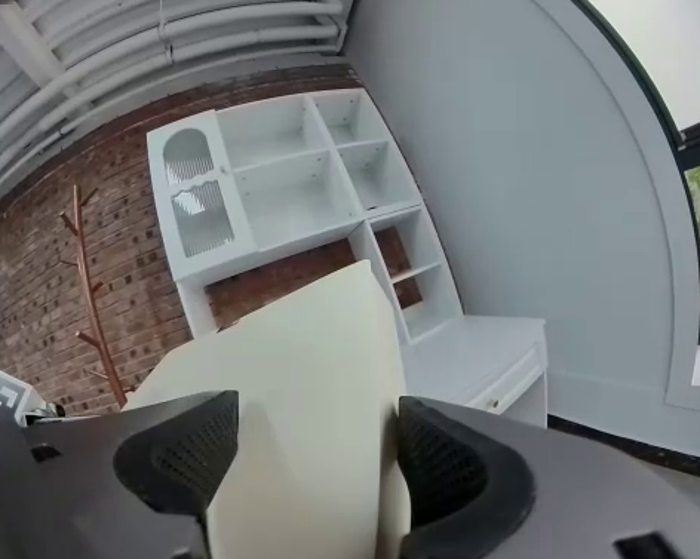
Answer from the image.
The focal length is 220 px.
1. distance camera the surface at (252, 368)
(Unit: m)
0.107 m
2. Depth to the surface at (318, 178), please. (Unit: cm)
103.6 cm
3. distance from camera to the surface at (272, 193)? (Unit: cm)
99.1 cm
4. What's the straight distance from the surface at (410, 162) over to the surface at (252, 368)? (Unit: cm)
146.2 cm
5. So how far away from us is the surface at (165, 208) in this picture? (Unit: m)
0.613 m
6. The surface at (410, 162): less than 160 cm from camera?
Yes
